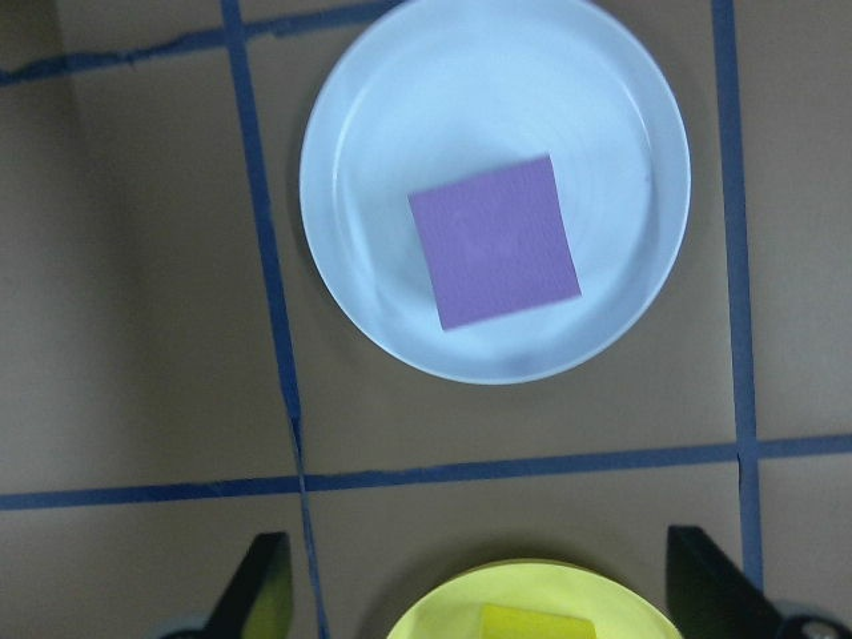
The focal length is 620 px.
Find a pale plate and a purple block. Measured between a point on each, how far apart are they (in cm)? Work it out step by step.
Pale plate: at (372, 120), depth ≈ 31.6 cm
Purple block: at (497, 241), depth ≈ 31.4 cm
Gap in the image plane ≈ 8.9 cm
Depth gap = 31.6 - 31.4 = 0.2 cm
Distance = sqrt(gap in the image plane^2 + depth gap^2) = sqrt(8.9^2 + 0.2^2) = 8.9 cm
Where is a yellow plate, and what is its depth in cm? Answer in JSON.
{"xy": [601, 603], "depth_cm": 34.1}
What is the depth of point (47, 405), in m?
0.364
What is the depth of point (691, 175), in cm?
30.9
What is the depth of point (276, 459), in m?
0.353
